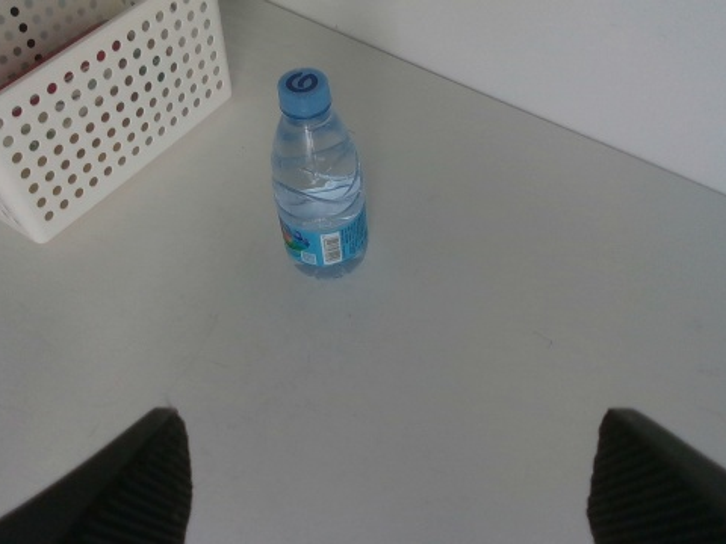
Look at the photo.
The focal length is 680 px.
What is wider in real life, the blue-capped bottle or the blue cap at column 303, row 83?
the blue-capped bottle
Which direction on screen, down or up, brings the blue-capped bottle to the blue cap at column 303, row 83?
up
